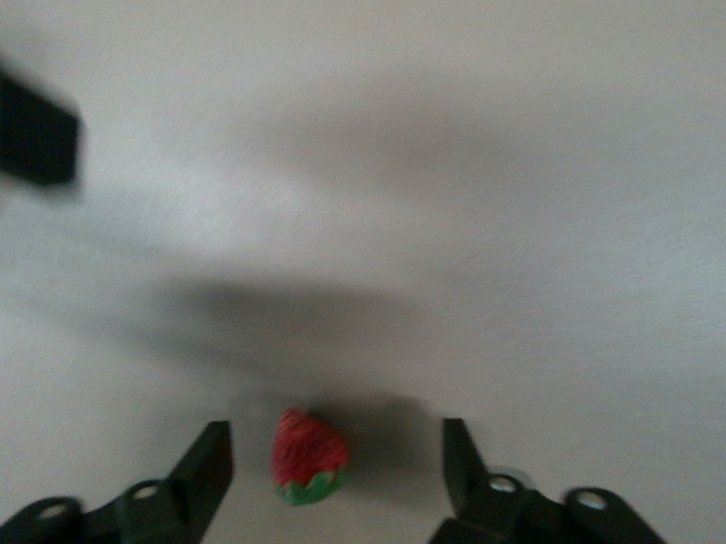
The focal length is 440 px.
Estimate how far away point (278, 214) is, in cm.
19.4
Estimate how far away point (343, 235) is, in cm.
18.7
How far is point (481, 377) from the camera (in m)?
0.173
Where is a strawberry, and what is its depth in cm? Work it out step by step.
Position in the image: (311, 456)
Opposite edges: (272, 452), (345, 467)
Apparent size = √((345 − 272)² + (467 − 452)²) = 75 px
Actual size ≈ 3.0 cm
Depth = focal length × actual size ÷ apparent size = 440 × 3.0 ÷ 75 = 17.6 cm
